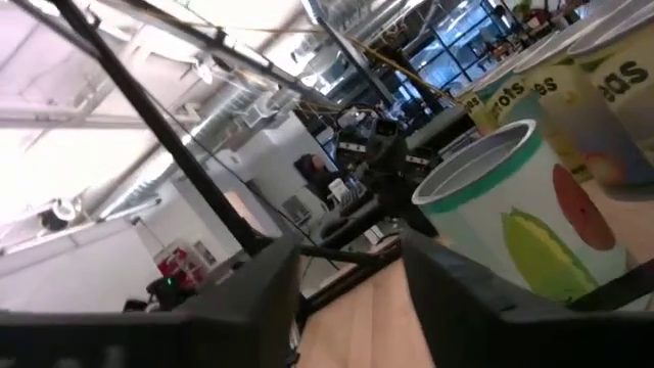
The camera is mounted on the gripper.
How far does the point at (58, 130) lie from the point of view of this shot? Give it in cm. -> 306.1 cm.
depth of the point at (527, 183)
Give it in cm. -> 13.0 cm.
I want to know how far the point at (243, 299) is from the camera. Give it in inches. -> 2.5 in.
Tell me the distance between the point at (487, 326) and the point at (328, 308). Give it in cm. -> 77.1 cm.
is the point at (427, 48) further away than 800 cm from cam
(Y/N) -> N.
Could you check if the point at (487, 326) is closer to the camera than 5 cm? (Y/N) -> N.
